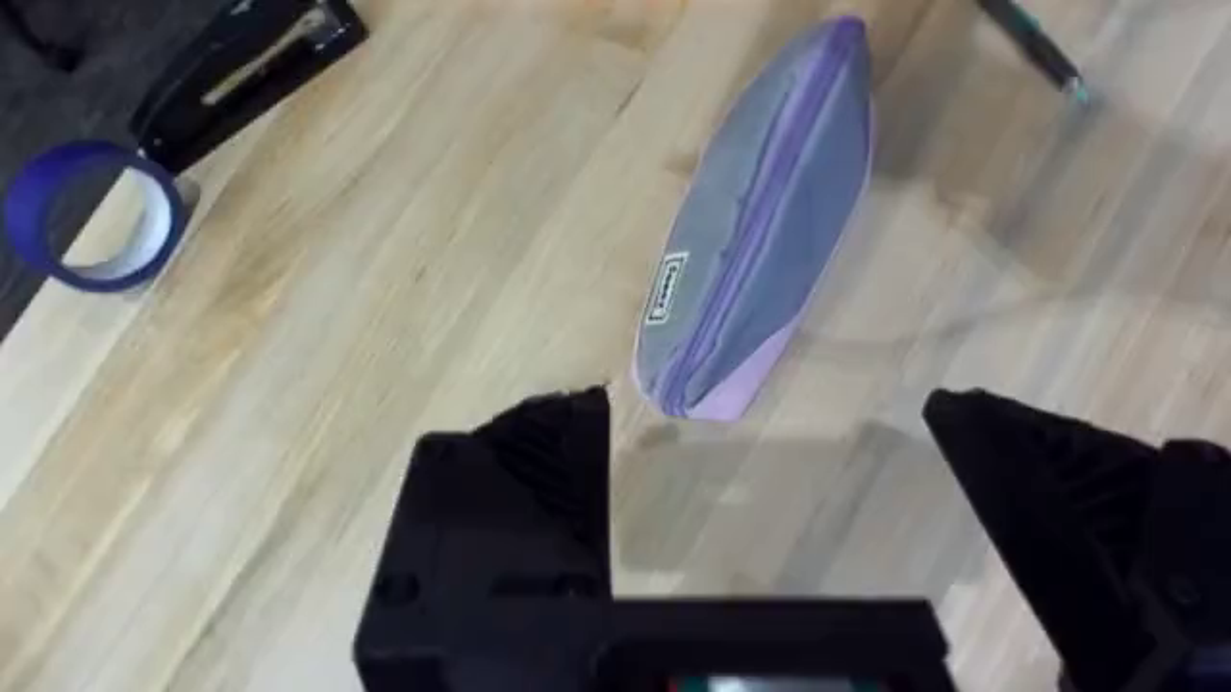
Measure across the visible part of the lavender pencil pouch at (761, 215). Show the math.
Physical size ≈ 8.4 cm
Endpoints: (693, 182), (833, 251)
Size in the image = sqrt((833 - 693)^2 + (251 - 182)^2) = 156 px
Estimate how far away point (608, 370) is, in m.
0.42
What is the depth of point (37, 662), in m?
0.46
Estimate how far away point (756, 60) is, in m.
0.44
